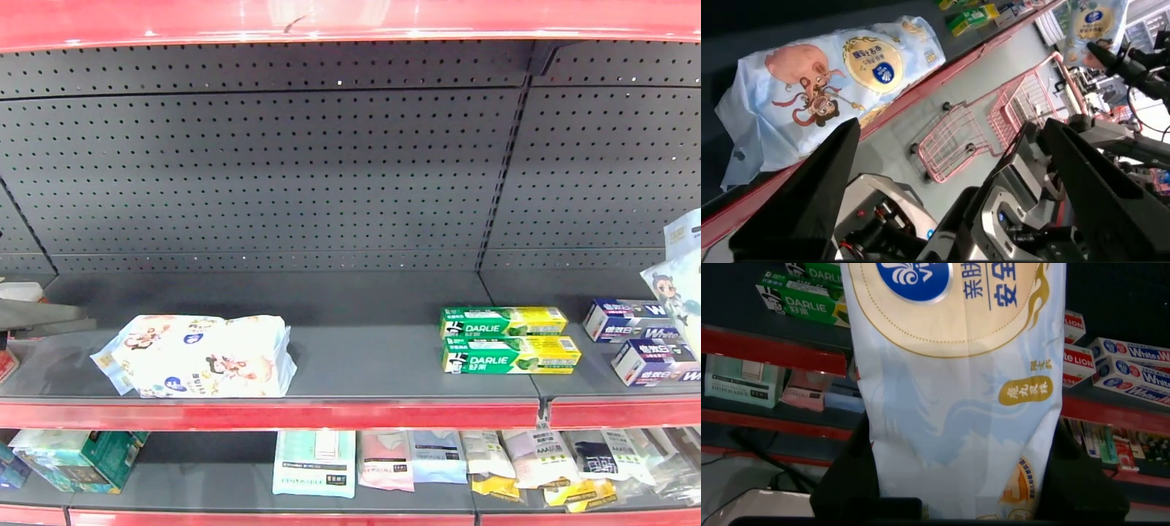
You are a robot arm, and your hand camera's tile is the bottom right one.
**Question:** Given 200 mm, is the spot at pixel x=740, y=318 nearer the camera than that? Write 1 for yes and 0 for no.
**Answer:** 0

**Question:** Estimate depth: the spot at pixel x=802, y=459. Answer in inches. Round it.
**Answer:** Depth: 42 in.

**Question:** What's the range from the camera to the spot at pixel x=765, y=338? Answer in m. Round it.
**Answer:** Depth: 0.33 m.

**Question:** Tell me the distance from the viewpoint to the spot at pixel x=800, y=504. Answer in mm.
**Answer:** The spot at pixel x=800, y=504 sits about 941 mm away.

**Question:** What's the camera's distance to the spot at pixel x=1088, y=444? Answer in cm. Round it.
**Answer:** Close to 84 cm.

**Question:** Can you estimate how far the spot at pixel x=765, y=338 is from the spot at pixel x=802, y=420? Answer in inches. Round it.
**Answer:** It's about 17 in.

